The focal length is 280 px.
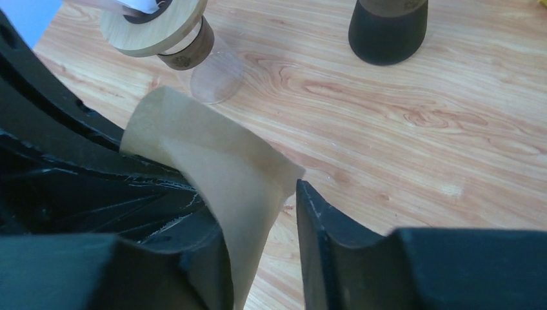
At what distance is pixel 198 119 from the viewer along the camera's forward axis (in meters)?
0.109

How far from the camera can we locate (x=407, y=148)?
30.8 cm

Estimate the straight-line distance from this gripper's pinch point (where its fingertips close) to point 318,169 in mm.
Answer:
189

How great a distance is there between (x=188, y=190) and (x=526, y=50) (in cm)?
38.7

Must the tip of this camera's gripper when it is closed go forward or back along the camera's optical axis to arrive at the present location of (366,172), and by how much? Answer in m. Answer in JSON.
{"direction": "forward", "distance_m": 0.163}

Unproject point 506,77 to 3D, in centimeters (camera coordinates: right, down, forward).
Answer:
(25.9, -8.3, 30.1)

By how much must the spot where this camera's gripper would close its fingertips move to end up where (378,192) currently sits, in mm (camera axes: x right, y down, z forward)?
(124, 25, 154)

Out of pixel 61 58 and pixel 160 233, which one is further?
pixel 61 58

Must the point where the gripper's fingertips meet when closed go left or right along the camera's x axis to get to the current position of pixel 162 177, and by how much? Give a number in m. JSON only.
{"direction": "left", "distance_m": 0.041}

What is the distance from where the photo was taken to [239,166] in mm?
120

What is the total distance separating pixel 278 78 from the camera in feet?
1.235

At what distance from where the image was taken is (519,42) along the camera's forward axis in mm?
307

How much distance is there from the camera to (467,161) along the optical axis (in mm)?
289

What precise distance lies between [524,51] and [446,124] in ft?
0.388

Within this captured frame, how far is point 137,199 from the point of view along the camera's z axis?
12.1 cm

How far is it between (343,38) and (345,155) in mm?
162

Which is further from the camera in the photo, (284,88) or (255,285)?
(284,88)

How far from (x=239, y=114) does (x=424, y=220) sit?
25.3 centimetres

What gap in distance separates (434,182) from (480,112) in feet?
0.306

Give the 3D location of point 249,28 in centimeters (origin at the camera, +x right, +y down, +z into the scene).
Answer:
(-3.1, -18.6, 41.2)

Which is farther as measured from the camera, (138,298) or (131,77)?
(131,77)

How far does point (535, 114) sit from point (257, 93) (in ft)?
1.020

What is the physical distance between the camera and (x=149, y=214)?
0.423ft

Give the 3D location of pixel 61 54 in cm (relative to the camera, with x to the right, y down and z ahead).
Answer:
(-39.1, -18.5, 51.2)

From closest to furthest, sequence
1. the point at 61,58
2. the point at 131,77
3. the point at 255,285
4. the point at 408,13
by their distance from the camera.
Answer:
1. the point at 408,13
2. the point at 255,285
3. the point at 131,77
4. the point at 61,58

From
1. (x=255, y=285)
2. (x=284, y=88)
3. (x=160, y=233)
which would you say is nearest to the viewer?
(x=160, y=233)

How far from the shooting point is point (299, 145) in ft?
1.122
